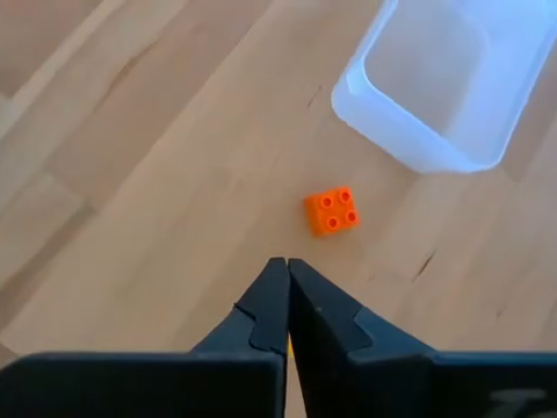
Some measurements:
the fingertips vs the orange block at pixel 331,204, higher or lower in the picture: lower
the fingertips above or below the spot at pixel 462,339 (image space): above
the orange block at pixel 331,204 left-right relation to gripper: right
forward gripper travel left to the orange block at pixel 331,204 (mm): 174
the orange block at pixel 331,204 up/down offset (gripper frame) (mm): 36 down
